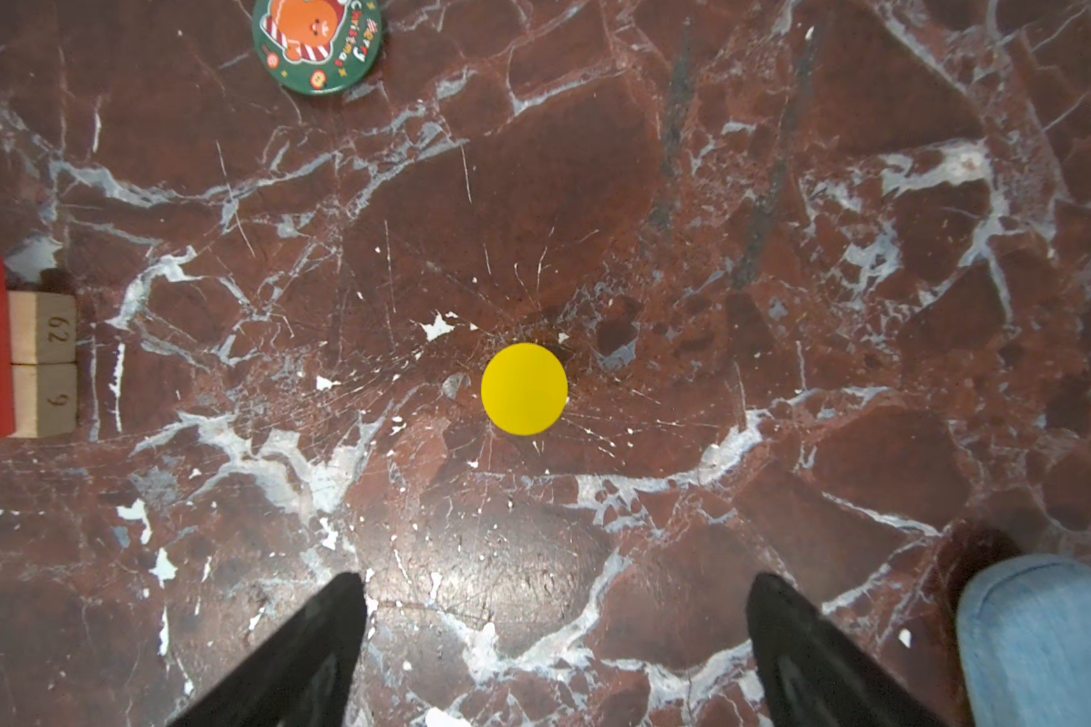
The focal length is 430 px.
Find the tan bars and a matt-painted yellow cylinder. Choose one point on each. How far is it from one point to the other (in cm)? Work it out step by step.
Tan bars: pixel (42, 340), depth ≈ 15.8 cm
Matt-painted yellow cylinder: pixel (523, 389), depth ≈ 15.0 cm
Offset across the image ≈ 17.8 cm
Depth offset = 15.8 − 15.0 = 0.8 cm
Straight-line distance = √(offset across the image² + depth offset²) = √(17.8² + 0.8²) = 17.8 cm
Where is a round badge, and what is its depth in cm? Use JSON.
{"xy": [316, 27], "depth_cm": 16.4}
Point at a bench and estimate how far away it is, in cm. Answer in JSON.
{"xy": [817, 293], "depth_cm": 18.7}
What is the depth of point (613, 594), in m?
0.186
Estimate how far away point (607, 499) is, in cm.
18.4
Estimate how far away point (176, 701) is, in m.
0.176
